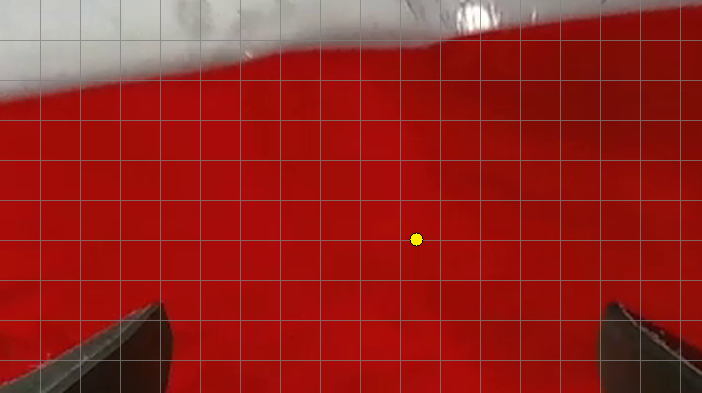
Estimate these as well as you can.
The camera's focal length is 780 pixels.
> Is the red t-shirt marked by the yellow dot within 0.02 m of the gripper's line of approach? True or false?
False.
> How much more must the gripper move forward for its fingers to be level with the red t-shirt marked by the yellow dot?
0.050 m.
